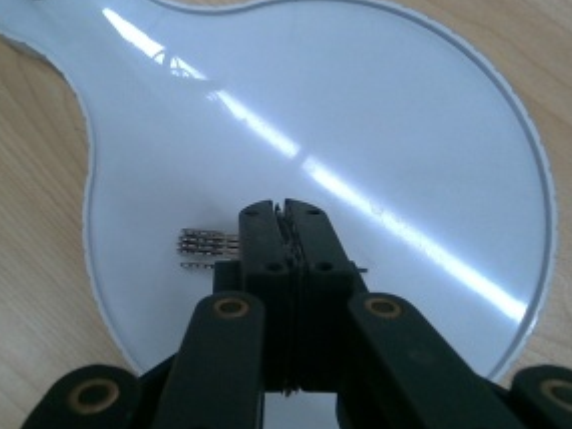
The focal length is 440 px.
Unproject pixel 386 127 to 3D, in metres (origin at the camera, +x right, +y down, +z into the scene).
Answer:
(0.036, -0.032, 0.164)

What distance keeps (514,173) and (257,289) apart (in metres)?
0.121

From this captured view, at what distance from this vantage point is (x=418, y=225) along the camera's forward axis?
0.162m

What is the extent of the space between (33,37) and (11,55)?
22 mm

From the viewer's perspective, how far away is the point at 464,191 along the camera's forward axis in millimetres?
162

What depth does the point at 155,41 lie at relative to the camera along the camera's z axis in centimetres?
16.4

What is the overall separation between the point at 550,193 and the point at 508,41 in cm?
6.1

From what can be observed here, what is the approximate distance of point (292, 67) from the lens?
165mm

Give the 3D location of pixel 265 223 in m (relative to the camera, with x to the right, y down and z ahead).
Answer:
(-0.005, 0.002, 0.110)

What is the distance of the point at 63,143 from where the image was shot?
6.78 inches

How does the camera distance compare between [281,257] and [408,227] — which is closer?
[281,257]

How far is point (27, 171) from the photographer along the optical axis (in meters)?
0.172

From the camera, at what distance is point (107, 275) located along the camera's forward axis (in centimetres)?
15.8

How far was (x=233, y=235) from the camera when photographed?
6.31 inches

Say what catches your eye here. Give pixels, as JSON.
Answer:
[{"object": "small chain", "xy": [207, 243]}]

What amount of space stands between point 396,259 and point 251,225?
72 millimetres

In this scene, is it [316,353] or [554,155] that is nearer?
[316,353]

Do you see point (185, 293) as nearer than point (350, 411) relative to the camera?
No
